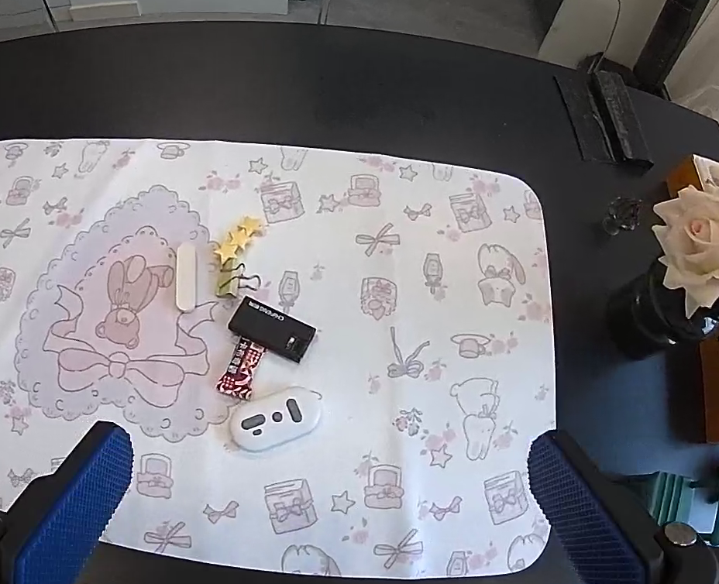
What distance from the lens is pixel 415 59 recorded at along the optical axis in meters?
0.540

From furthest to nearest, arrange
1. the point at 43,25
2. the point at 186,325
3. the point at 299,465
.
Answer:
the point at 43,25, the point at 186,325, the point at 299,465

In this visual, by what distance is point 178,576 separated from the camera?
321mm

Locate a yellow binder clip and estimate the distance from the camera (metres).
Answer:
[232, 283], 0.403 metres

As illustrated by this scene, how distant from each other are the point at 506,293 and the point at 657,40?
57.75 inches

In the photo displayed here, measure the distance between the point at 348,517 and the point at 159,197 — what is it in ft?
1.124

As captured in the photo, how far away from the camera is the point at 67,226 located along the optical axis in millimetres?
412

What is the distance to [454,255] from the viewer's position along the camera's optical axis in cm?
45.0

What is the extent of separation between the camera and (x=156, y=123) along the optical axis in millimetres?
465

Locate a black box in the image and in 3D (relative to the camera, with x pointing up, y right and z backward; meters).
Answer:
(271, 331), at (-0.033, -0.073, -0.391)

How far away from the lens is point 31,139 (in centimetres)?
44.4

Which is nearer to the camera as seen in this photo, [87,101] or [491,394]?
[491,394]

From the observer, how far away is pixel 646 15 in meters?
1.264

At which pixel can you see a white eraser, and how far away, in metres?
(188, 277), 0.403 metres

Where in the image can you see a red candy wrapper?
(239, 376)

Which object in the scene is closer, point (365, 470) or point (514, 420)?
point (365, 470)

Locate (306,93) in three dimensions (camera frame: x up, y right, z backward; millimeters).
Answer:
(222, -57, -499)

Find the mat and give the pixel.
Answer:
(405, 299)

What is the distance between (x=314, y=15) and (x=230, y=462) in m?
1.684

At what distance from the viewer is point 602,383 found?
0.424 metres

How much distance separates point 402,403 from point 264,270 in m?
0.168

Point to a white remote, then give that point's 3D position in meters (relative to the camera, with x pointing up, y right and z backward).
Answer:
(275, 420), at (-0.102, -0.066, -0.364)

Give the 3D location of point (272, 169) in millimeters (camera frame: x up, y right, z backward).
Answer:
(122, -86, -459)
